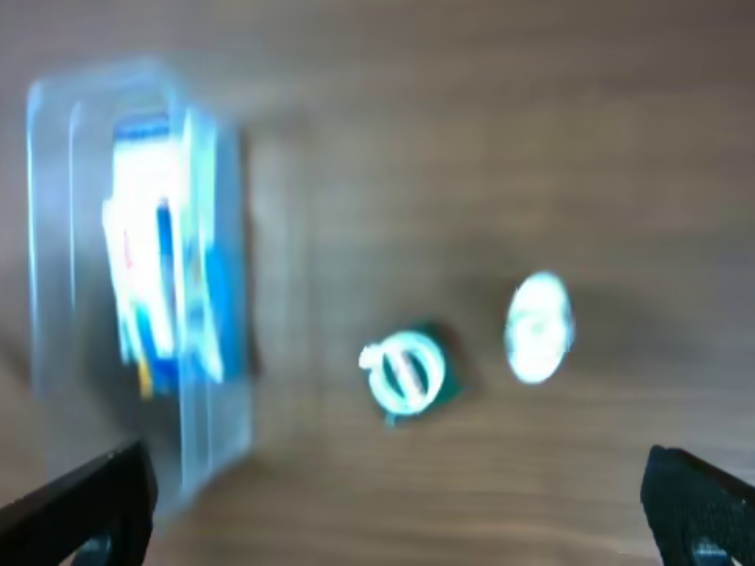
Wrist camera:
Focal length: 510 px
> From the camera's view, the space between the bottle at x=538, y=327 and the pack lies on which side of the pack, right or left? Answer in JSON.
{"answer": "right"}
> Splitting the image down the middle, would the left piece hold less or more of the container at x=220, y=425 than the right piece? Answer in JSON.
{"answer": "more"}
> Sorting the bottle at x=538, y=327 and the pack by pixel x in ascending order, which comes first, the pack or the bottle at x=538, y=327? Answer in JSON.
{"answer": "the pack"}
